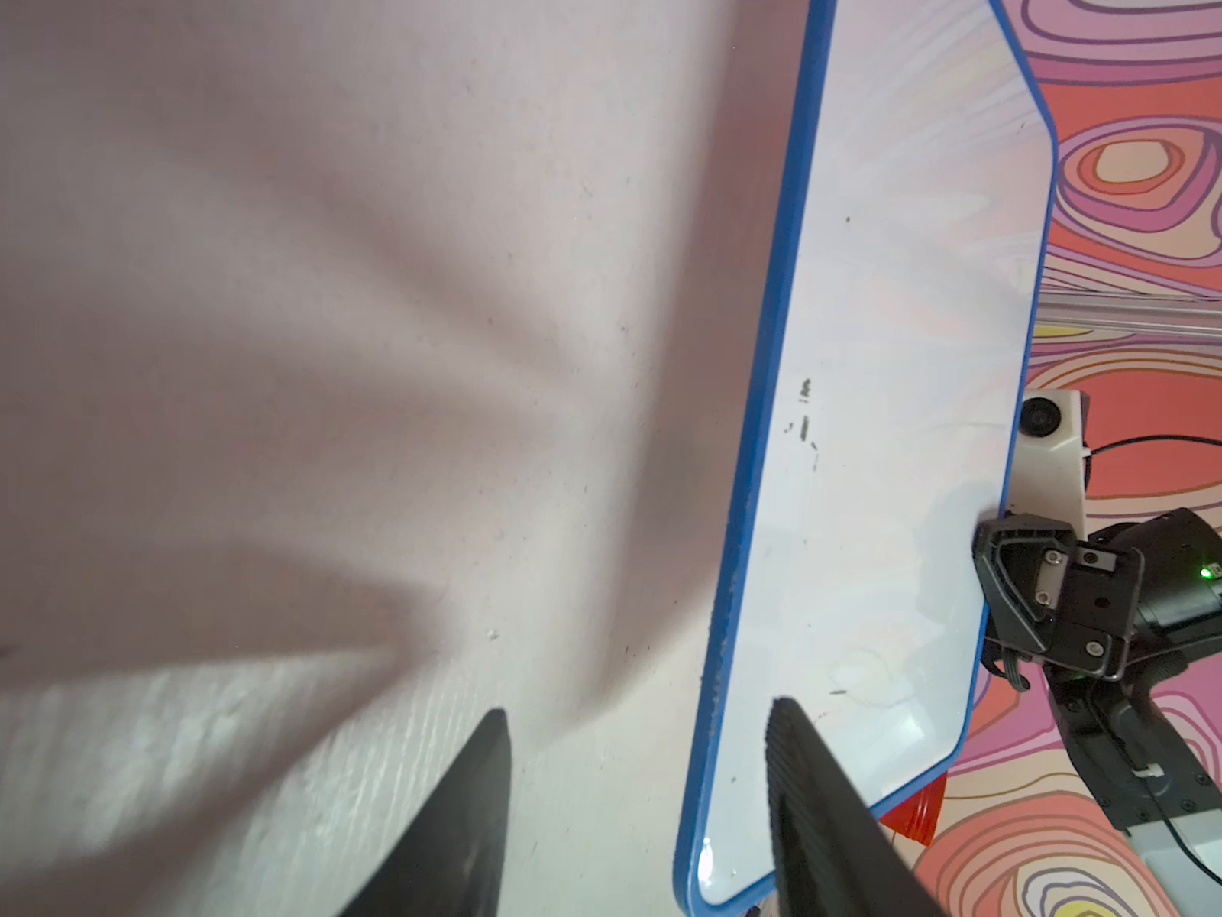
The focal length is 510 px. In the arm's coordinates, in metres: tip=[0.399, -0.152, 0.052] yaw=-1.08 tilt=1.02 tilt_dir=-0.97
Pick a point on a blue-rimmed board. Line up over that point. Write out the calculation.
Blue-rimmed board: at (922, 147)
Spot straight below the gripper: (480, 661)
Error right in the picture ≈ 0.142 m
Error up in the picture ≈ 0.105 m
Picture right, in the arm's axes = (cos(yaw), sin(yaw)) = (cos(-1.08), sin(-1.08)) = (0.471, -0.882)
Picture up, in the arm's axes = (-sin(yaw), cos(yaw)) = (0.882, 0.471)
Move = error right × picture right + error up × picture up = 0.142 × (0.471, -0.882) + 0.105 × (0.882, 0.471) = (0.159, -0.076) m
Target = tip + move = (0.399, -0.152) + (0.159, -0.076) = (0.558, -0.228) m
Length of the move = √(0.159² + (-0.076)²) = 0.176 m
Lined up before moving (within 0.02 m)? 0.176 ≥ 0.02, so no
